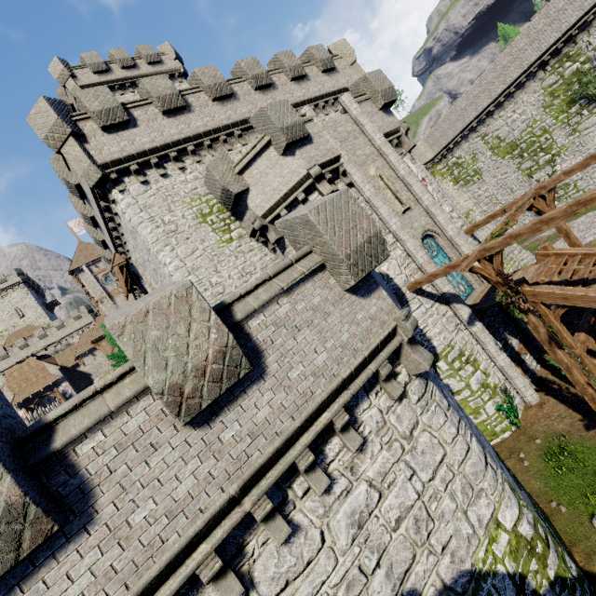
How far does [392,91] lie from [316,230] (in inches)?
572

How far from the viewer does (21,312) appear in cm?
5853

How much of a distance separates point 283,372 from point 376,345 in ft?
7.06

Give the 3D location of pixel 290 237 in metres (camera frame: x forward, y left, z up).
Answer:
(6.91, 0.18, 1.41)

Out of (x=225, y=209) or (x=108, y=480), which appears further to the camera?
(x=225, y=209)

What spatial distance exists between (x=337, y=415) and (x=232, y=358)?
7.82 feet

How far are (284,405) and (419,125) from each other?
83359 millimetres

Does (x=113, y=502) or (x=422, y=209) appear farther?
(x=422, y=209)

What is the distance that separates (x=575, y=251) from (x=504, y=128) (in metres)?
25.9

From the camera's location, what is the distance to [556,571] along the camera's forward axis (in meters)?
6.85

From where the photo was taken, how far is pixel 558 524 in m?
9.08

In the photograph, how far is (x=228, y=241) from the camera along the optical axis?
14.6m

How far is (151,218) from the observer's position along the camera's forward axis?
13.6m

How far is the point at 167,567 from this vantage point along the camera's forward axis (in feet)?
13.3

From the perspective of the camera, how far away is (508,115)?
29438mm

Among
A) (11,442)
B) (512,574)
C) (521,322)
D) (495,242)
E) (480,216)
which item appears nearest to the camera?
(11,442)

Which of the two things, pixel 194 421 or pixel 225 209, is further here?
pixel 225 209

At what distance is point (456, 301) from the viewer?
1349 centimetres

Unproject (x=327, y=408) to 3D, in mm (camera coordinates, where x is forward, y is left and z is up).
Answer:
(5699, -561, -2110)

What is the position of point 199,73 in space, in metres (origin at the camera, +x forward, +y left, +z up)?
(16.08, 5.30, 12.13)

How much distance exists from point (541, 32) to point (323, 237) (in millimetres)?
34219

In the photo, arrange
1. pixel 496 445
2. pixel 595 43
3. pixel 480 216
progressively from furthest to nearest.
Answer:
pixel 480 216
pixel 595 43
pixel 496 445

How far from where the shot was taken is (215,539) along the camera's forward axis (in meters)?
4.39
